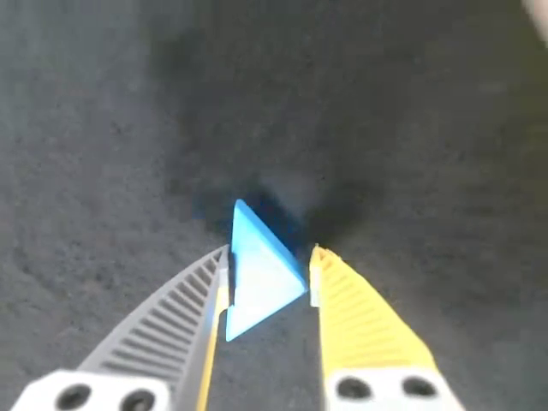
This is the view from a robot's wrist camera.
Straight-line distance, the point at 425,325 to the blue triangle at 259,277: 7.3 centimeters.
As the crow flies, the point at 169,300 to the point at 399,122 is 8.1 centimeters.
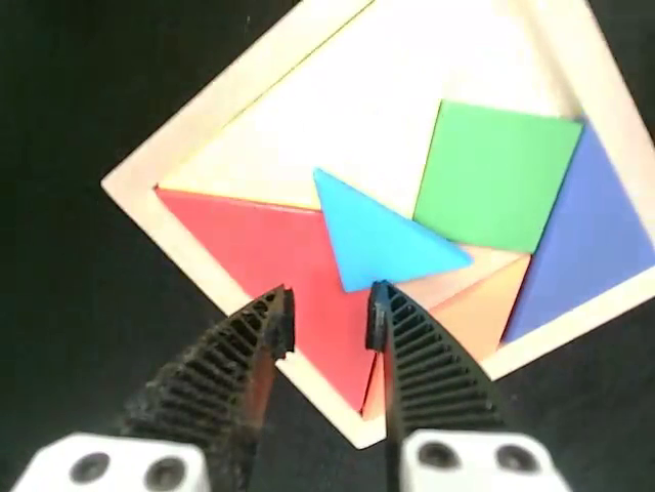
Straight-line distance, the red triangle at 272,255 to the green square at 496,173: 6.5 centimeters.
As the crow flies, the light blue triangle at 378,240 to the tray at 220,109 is 5.4 centimeters.
